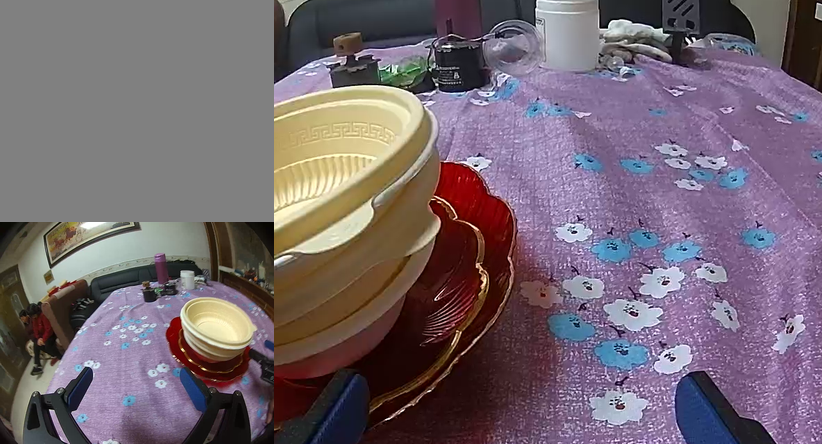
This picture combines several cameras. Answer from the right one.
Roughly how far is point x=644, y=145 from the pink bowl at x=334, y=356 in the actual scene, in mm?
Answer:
306 millimetres
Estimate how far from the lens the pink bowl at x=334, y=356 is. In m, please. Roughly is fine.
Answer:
0.13 metres
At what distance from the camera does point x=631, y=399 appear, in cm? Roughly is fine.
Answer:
16 centimetres
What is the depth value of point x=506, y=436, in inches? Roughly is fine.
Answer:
6 inches
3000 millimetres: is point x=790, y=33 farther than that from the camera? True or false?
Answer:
False
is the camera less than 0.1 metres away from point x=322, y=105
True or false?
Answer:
False
